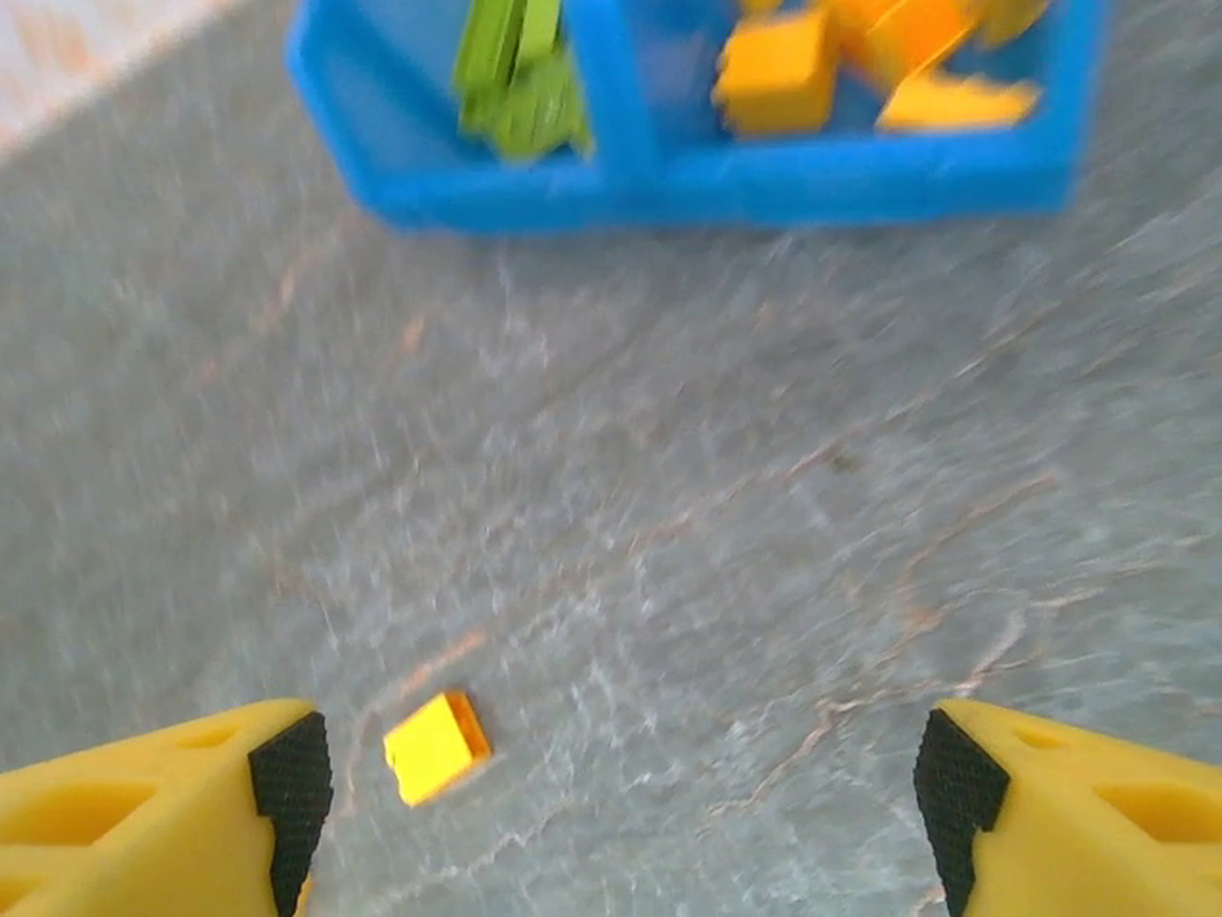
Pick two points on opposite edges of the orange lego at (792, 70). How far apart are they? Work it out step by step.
Actual size ≈ 4.7 cm
Opposite edges: (718, 78), (834, 67)
Apparent size = sqrt((834 - 718)^2 + (78 - 67)^2) = 117 px
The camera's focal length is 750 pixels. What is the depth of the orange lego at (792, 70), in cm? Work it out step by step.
Depth = focal length * actual size / apparent size = 750 * 4.7 / 117 = 30.1 cm
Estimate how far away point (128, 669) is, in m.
0.43
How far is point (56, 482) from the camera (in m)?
0.51
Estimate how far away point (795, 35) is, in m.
0.30
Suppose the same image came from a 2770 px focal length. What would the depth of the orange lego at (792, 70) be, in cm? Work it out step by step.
Depth = focal length * actual size / apparent size = 2770 * 4.7 / 117 = 111.3 cm
